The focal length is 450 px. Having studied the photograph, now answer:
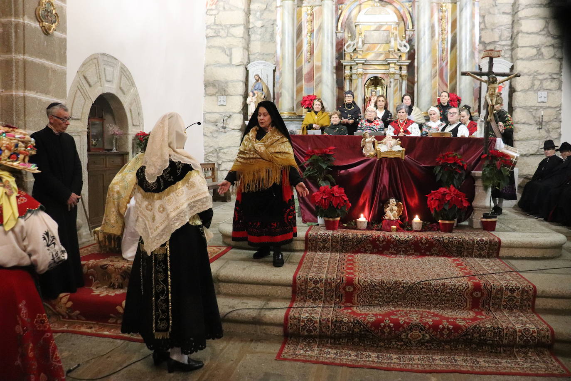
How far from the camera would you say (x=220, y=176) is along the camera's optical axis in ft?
31.3

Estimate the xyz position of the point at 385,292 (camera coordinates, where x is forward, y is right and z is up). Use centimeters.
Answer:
(360, 80, -82)

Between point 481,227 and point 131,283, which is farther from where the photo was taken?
point 481,227

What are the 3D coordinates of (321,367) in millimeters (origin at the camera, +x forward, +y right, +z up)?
(2918, 236, -1146)

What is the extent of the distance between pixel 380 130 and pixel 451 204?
1866 millimetres

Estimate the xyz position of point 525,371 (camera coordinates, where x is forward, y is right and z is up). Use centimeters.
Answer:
(285, 153, -115)

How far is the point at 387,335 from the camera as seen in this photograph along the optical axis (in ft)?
10.5

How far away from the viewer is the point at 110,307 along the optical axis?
3.56m

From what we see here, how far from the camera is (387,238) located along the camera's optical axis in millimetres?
4492

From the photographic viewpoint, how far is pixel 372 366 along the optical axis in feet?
9.57

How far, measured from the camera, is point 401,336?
3197 mm

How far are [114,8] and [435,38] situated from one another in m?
5.97

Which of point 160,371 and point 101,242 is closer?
point 160,371

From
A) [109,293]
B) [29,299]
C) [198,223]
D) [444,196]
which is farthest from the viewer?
[444,196]

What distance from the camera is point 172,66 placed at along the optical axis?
309 inches

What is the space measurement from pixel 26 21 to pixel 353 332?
4082 mm

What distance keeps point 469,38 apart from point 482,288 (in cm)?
654

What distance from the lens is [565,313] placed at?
3.43m

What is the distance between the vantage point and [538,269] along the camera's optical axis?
13.1 feet

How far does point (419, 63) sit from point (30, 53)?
6.94 m

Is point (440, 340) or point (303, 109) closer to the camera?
point (440, 340)

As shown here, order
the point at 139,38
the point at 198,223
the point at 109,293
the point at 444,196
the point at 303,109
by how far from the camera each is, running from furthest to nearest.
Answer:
the point at 303,109, the point at 139,38, the point at 444,196, the point at 109,293, the point at 198,223

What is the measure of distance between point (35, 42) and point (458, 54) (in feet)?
24.0
